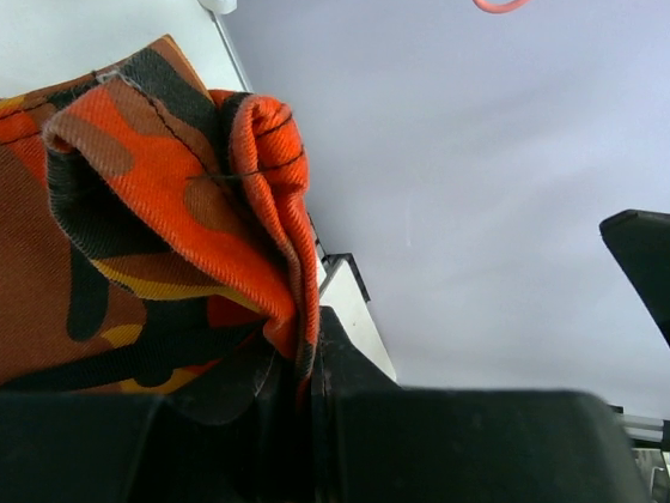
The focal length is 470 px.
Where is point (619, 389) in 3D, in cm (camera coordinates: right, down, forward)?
(39.7, 19.3, 65.2)

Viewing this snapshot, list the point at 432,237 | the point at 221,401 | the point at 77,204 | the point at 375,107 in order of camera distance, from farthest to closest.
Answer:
the point at 432,237 → the point at 375,107 → the point at 77,204 → the point at 221,401

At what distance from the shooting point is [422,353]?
0.77 metres

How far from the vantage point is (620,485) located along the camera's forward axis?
3.0 centimetres

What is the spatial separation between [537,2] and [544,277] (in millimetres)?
316

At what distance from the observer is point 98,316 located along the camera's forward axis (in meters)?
0.14

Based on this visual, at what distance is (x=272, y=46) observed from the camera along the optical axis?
52.9cm

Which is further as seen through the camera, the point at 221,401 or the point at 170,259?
the point at 170,259

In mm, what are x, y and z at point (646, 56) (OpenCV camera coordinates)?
(268, -167, 407)

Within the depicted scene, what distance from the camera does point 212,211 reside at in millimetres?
90

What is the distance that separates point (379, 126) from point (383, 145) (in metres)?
0.02

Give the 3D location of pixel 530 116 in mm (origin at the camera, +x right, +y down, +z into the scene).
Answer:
(197, -135, 474)

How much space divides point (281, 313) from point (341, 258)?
0.59 metres

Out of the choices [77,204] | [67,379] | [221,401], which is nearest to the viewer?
[221,401]

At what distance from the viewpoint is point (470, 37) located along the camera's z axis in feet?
1.47

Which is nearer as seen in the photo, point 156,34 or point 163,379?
point 163,379

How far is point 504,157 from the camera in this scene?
512mm

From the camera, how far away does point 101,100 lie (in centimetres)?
8.3

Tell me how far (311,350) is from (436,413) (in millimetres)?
65

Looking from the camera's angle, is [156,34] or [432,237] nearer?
[156,34]

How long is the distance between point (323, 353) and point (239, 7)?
515 mm

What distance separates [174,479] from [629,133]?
51.9 centimetres

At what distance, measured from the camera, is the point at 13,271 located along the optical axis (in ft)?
0.42
